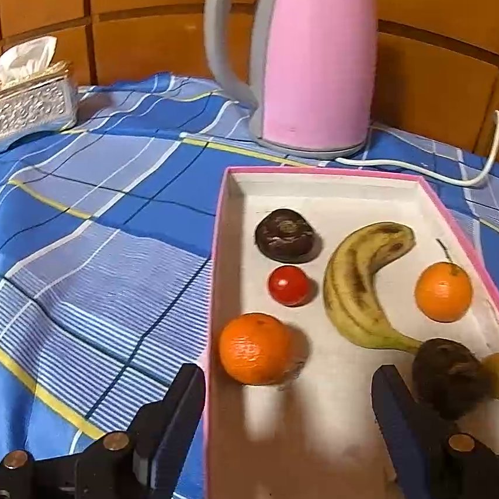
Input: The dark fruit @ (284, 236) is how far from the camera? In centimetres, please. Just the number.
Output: 25.0
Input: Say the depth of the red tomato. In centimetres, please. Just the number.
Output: 22.1
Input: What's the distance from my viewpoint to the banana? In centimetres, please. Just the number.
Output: 20.9
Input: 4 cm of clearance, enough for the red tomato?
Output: yep
